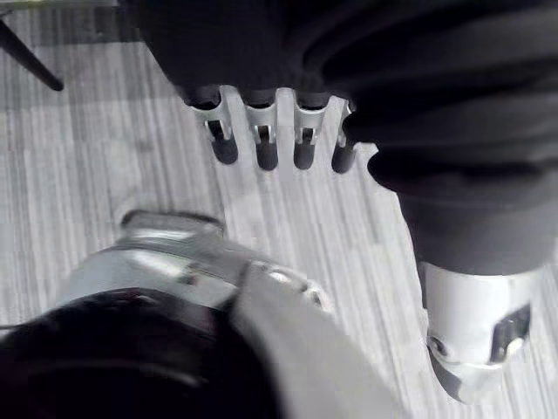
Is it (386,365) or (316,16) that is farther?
(386,365)

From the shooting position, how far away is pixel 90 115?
54.0cm

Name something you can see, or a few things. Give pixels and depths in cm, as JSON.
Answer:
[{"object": "striped floor", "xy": [105, 157], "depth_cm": 53.5}]

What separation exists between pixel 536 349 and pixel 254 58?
1.015 meters

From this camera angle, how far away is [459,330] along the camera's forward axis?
4.58 inches

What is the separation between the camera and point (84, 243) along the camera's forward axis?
505mm

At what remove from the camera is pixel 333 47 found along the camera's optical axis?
0.060 meters

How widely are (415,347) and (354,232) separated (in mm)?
304

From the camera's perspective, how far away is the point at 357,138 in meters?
0.087

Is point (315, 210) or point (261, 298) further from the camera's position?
point (315, 210)

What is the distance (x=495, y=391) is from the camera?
66.8 centimetres

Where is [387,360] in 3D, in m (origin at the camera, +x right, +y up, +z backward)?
(0.224, -0.322, -0.594)

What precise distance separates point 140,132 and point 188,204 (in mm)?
185

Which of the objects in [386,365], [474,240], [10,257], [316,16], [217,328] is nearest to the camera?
[316,16]

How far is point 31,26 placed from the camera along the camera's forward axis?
538mm

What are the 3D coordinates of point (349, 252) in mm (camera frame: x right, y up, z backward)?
(143, -82, -612)

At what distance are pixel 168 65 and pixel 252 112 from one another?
7.1 cm

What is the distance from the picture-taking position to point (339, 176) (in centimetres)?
63.7
